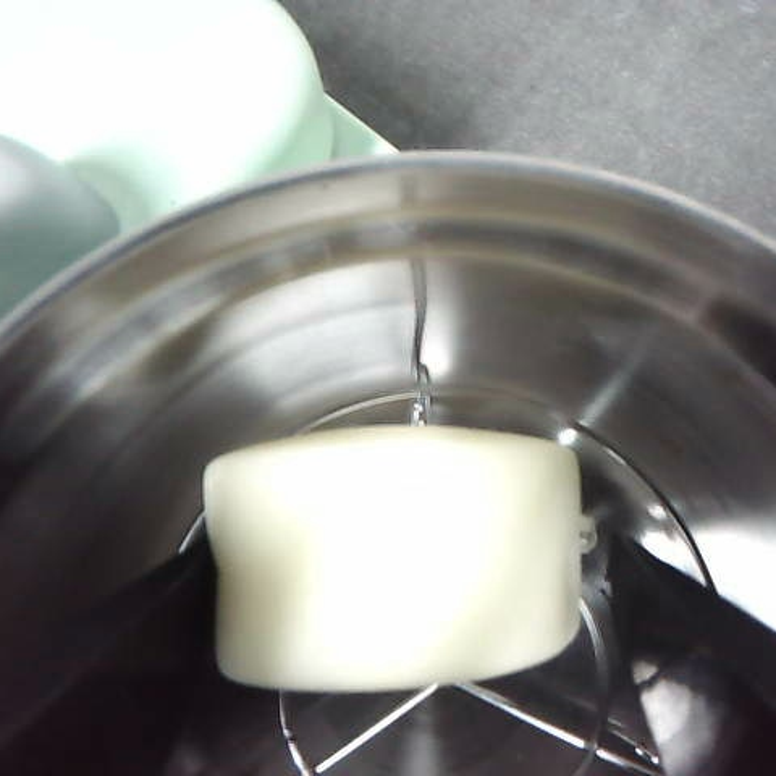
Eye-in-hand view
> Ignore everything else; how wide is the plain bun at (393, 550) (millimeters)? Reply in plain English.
The physical width of the plain bun at (393, 550) comes out to 34 millimeters.
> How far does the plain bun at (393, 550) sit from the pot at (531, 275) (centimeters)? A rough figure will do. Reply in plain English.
Measured in 3D, the distance from the pot at (531, 275) to the plain bun at (393, 550) is 4 centimeters.
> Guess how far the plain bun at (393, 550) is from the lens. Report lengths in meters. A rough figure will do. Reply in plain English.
The plain bun at (393, 550) sits 0.09 meters from the camera.
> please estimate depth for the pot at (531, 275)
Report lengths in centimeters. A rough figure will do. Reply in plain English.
The camera is separated from the pot at (531, 275) by 10 centimeters.
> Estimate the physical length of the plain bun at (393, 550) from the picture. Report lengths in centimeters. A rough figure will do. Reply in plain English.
Based on the photo, the length of the plain bun at (393, 550) is estimated at 6 centimeters.
